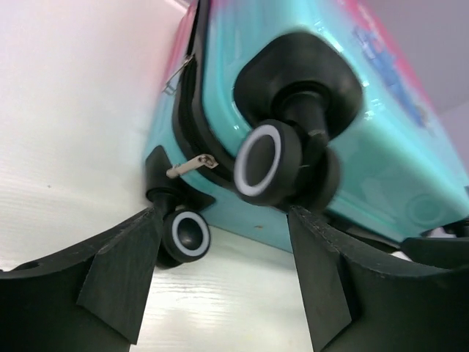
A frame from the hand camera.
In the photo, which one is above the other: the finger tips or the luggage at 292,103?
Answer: the luggage at 292,103
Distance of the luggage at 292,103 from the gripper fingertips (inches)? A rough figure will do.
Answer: about 3 inches
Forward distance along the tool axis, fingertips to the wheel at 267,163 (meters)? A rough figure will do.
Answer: about 0.04 meters
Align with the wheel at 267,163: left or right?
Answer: right
